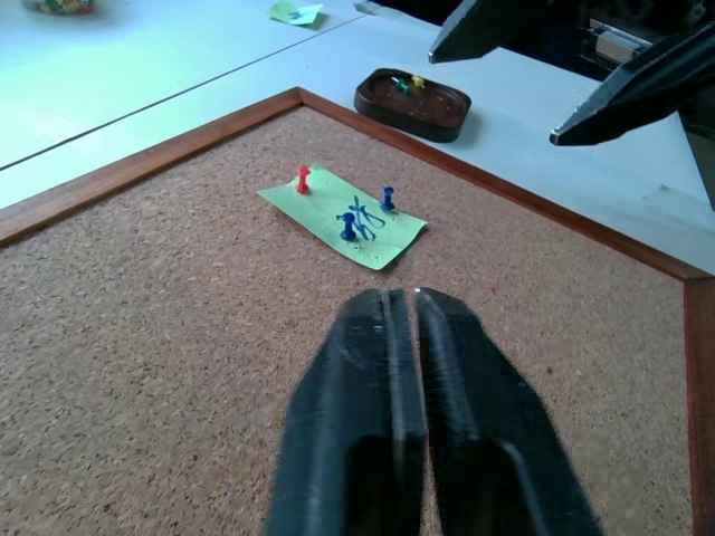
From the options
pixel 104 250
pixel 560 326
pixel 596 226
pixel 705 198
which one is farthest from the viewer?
pixel 705 198

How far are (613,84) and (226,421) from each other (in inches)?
6.87

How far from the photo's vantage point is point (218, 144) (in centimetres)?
25.7

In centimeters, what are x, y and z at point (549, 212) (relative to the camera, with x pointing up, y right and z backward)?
(3.7, 12.0, -27.3)

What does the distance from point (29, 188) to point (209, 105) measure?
139 mm

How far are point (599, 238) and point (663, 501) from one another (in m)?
0.16

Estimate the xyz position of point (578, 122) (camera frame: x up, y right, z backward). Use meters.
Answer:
(0.052, 0.077, -0.151)

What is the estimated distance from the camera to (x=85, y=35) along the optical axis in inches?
13.98

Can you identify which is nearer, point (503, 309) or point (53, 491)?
point (53, 491)

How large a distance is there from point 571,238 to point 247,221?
0.19 m

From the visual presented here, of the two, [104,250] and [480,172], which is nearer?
[104,250]

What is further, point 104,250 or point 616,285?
point 616,285

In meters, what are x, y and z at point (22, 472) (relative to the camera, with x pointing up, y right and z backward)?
(-0.055, -0.092, -0.118)

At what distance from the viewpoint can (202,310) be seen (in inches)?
6.68

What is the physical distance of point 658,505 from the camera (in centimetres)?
14.9

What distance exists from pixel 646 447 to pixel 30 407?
21.4cm

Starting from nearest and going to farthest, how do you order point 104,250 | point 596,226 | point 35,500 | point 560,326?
point 35,500 < point 104,250 < point 560,326 < point 596,226

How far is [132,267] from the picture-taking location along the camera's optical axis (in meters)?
0.18

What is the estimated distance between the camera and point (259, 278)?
0.614 feet

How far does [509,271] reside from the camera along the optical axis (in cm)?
22.6

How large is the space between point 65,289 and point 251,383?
81mm

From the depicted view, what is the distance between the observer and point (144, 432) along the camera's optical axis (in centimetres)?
13.3

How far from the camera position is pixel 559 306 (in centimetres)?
21.4
